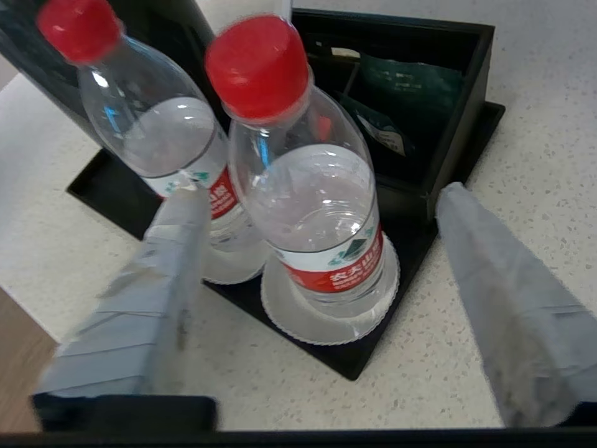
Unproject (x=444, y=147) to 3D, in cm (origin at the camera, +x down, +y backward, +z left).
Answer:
(-4.7, -25.2, -9.1)

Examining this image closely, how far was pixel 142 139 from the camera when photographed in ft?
0.73

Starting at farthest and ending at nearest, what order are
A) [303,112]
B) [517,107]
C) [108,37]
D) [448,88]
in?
[517,107] → [448,88] → [108,37] → [303,112]

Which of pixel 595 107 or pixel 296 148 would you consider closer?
pixel 296 148

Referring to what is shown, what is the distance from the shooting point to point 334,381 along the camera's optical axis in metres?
0.27

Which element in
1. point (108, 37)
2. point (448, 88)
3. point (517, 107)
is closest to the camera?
point (108, 37)

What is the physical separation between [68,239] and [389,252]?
0.33m

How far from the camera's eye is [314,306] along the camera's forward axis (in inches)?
10.99

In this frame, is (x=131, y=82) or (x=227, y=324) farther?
(x=227, y=324)

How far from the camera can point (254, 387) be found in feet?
0.94

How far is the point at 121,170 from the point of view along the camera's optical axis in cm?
42.8

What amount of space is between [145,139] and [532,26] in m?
0.35

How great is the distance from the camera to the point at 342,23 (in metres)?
0.30

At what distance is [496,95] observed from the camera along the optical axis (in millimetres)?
343

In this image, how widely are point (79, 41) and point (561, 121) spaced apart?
33.0 cm

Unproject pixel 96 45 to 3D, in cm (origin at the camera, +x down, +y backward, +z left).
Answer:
(-8.4, -18.7, 9.5)

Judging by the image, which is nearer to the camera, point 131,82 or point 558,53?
point 131,82

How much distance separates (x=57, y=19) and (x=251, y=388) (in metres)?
0.25

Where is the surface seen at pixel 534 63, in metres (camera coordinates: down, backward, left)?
(-0.136, -0.345, -0.201)

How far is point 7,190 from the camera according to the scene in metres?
0.48

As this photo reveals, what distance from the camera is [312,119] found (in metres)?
0.15

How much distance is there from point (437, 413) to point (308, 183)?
0.577 feet

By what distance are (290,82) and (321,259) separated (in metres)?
0.09
